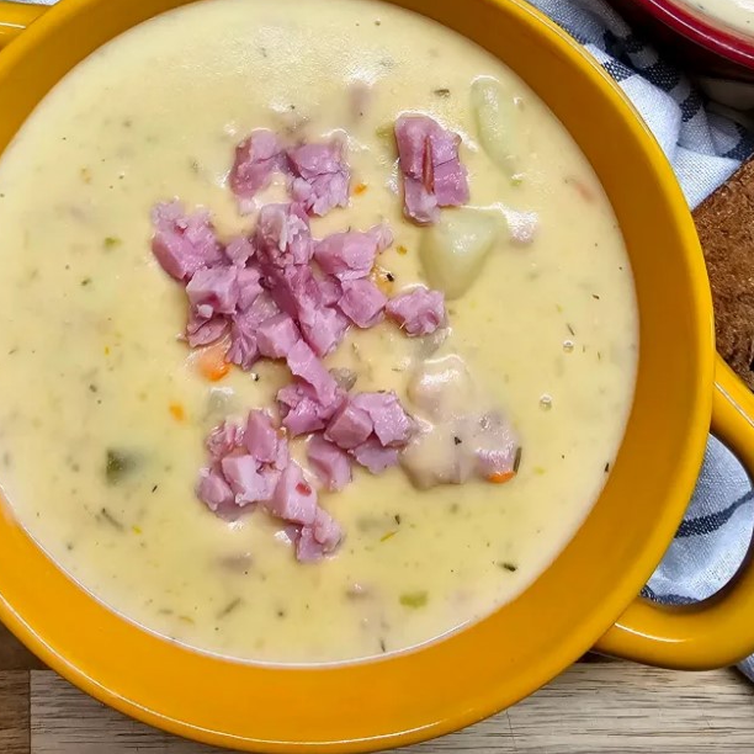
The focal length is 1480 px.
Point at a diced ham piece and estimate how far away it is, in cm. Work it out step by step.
Pixel: (429, 168)
Endpoints: (419, 115), (435, 219)
Span in pixels = √((435 - 419)² + (219 - 115)²) = 105 px
Real span ≈ 2.0 cm
Distance from the camera = focal length × real span / span in pixels = 1480 × 2.0 / 105 = 28.2 cm
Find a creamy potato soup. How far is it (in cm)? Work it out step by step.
Pixel: (354, 320)
Endpoints: (19, 133), (575, 527)
Span in pixels = √((575 - 19)² + (527 - 133)²) = 681 px
Real span ≈ 12.9 cm
Distance from the camera = focal length × real span / span in pixels = 1480 × 12.9 / 681 = 28.0 cm
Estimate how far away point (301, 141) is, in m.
0.282
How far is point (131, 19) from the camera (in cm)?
28.1
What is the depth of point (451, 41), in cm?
28.6
